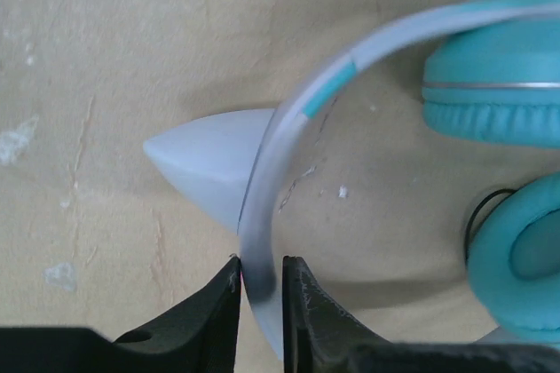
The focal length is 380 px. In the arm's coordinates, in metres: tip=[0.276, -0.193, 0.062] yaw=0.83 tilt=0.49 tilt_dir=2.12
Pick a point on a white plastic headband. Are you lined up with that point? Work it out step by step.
White plastic headband: at (453, 19)
Where the gripper would land: (270, 265)
Offset right in the picture ~ 0.062 m
Offset up in the picture ~ 0.088 m
Picture right, in the arm's axes = (cos(yaw), sin(yaw)) = (cos(0.83), sin(0.83)) = (0.675, 0.738)
Picture up, in the arm's axes = (-sin(yaw), cos(yaw)) = (-0.738, 0.675)
Move = offset right * picture right + offset up * picture up = 0.062 * (0.675, 0.738) + 0.088 * (-0.738, 0.675) = (-0.023, 0.105) m
Goal = tip + move = (0.276, -0.193) + (-0.023, 0.105) = (0.253, -0.088) m
Length of the move = sqrt((-0.023)**2 + 0.105**2) = 0.107 m
Lined up (within 0.02 m)? 0.107 >= 0.02, so no
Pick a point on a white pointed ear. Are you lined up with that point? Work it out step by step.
White pointed ear: at (202, 153)
Where the gripper would land: (270, 265)
Offset right in the picture ~ -0.025 m
Offset up in the picture ~ 0.037 m
Picture right, in the arm's axes = (cos(yaw), sin(yaw)) = (cos(0.83), sin(0.83)) = (0.675, 0.738)
Picture up, in the arm's axes = (-sin(yaw), cos(yaw)) = (-0.738, 0.675)
Move = offset right * picture right + offset up * picture up = -0.025 * (0.675, 0.738) + 0.037 * (-0.738, 0.675) = (-0.044, 0.007) m
Goal = tip + move = (0.276, -0.193) + (-0.044, 0.007) = (0.232, -0.186) m
Length of the move = sqrt((-0.044)**2 + 0.007**2) = 0.045 m
Lined up (within 0.02 m)? 0.045 >= 0.02, so no
